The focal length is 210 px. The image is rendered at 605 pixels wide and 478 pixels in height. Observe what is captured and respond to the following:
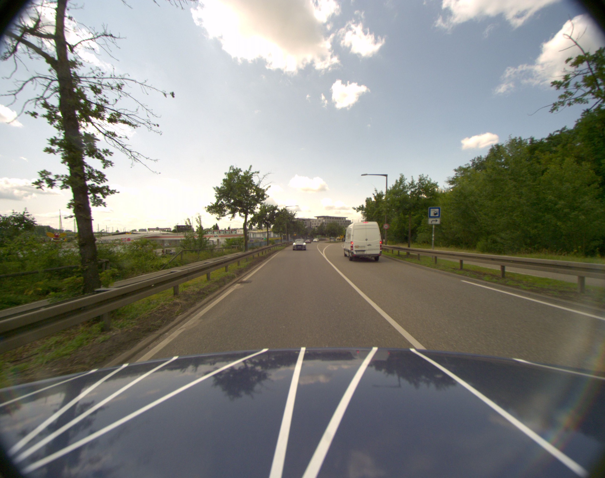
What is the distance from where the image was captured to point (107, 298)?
13.3ft

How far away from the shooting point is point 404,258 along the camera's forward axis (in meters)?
15.0

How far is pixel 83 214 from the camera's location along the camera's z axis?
12.5ft

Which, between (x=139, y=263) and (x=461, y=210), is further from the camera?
(x=461, y=210)

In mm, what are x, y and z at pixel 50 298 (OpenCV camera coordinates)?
(-7110, 1604, 5955)

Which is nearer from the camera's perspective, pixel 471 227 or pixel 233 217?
pixel 233 217

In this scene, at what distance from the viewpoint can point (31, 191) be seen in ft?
10.9

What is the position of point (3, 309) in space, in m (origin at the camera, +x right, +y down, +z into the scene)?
(-6.91, 1.57, 4.89)

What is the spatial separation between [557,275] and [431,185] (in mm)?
10965

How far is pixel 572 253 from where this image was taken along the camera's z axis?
1140 cm

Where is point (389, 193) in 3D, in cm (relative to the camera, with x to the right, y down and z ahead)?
(652, -363, 1605)

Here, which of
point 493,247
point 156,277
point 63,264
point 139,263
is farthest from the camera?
point 493,247

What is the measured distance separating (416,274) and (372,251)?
8.95ft

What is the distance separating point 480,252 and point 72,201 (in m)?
21.4

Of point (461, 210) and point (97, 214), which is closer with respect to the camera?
point (97, 214)

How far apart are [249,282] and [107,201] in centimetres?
504

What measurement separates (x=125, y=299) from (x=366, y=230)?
1084cm

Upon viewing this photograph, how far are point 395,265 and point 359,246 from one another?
2932 millimetres

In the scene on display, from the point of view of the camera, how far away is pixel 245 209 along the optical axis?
1530cm

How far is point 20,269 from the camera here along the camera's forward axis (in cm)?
626

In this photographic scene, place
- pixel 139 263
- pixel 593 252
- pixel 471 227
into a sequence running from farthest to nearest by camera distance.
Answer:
1. pixel 471 227
2. pixel 593 252
3. pixel 139 263

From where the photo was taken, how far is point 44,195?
3.39 metres

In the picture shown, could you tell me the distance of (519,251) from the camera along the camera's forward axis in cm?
1317
